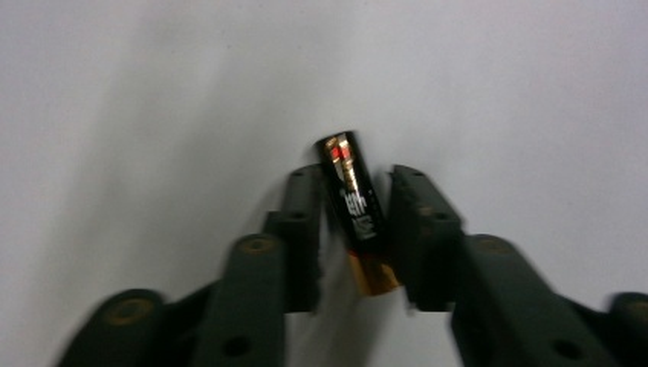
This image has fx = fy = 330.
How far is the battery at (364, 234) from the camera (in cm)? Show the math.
Actual span ≈ 4.7 cm
Endpoints: (332, 135), (384, 293)
Apparent span = √((384 − 332)² + (293 − 135)²) = 166 px
Depth = focal length × actual span ÷ apparent span = 330 × 4.7 ÷ 166 = 9.3 cm
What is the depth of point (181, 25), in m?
0.109
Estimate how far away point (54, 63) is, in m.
0.108
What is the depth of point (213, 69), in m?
0.109
